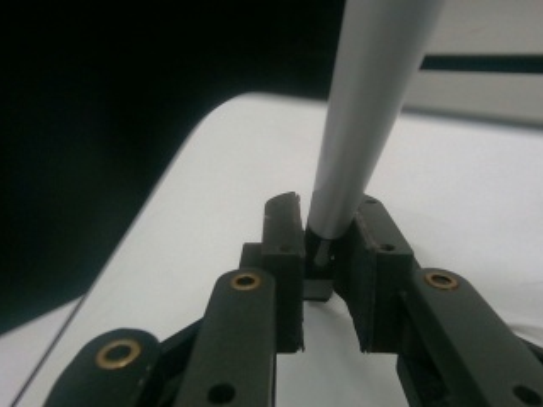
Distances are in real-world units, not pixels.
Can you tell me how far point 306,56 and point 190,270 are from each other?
101.9 centimetres

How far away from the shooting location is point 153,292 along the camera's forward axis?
0.554ft

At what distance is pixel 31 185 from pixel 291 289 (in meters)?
0.513

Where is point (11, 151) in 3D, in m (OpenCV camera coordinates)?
(-0.320, -0.064, 0.466)

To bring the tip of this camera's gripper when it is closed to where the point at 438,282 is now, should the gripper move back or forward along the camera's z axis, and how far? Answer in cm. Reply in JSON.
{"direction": "back", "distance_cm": 4.2}

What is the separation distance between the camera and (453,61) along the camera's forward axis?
32.81 inches

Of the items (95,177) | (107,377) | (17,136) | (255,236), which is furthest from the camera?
(95,177)

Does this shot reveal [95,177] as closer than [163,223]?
No

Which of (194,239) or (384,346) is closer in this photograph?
(384,346)

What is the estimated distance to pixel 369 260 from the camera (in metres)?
0.076

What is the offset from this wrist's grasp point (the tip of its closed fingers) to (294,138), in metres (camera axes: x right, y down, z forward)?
(-0.003, -0.036, 0.053)

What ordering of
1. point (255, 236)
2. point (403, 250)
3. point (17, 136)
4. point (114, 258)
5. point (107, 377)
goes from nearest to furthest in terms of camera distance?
1. point (107, 377)
2. point (403, 250)
3. point (255, 236)
4. point (114, 258)
5. point (17, 136)

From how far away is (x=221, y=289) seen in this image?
2.74 inches

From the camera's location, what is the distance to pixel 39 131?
49.2 centimetres

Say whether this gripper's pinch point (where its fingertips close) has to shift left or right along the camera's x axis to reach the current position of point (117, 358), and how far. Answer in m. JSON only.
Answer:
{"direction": "left", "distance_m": 0.037}

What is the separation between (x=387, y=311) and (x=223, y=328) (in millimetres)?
36

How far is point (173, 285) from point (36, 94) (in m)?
0.453

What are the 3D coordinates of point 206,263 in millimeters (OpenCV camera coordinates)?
(-28, 26, 159)

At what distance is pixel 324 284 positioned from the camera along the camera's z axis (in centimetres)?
10.3

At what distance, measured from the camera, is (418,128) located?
151 mm

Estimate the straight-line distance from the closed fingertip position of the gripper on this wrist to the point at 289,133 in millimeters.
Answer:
69

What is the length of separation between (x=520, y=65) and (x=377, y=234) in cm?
85.5

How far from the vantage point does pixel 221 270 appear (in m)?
0.152

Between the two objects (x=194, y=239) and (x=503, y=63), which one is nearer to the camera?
(x=194, y=239)

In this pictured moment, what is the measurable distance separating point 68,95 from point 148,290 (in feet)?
1.505

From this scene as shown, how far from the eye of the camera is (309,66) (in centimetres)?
107.6

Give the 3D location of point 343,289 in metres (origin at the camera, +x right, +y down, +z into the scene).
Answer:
(0.019, 0.022, 0.094)
